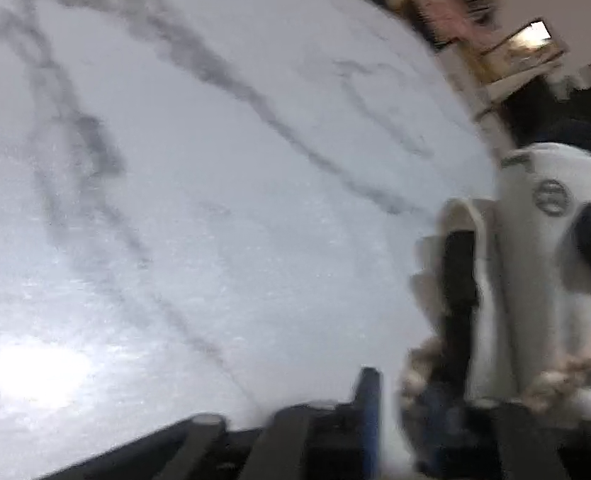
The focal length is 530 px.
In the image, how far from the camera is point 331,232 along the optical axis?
0.256m

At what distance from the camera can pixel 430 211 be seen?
34.4cm

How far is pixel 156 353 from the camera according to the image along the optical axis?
0.158 m

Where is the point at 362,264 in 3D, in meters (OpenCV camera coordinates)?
(0.033, 0.012, 0.257)

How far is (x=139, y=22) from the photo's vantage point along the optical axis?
244mm

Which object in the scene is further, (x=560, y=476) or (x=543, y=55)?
(x=543, y=55)

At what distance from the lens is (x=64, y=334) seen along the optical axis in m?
0.141

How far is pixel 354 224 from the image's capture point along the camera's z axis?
0.898 ft

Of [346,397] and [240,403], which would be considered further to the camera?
[346,397]

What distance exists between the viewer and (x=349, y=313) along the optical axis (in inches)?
9.06

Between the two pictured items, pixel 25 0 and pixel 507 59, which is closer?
pixel 25 0

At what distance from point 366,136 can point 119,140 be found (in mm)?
190

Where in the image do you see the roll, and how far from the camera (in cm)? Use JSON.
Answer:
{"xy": [552, 222], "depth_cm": 12.8}

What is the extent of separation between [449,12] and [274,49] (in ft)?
9.254

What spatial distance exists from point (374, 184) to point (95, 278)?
0.196m

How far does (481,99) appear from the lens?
234.9 cm

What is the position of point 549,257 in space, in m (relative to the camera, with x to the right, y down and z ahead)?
(0.064, 0.004, 0.124)

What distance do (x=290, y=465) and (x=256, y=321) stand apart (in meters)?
0.112
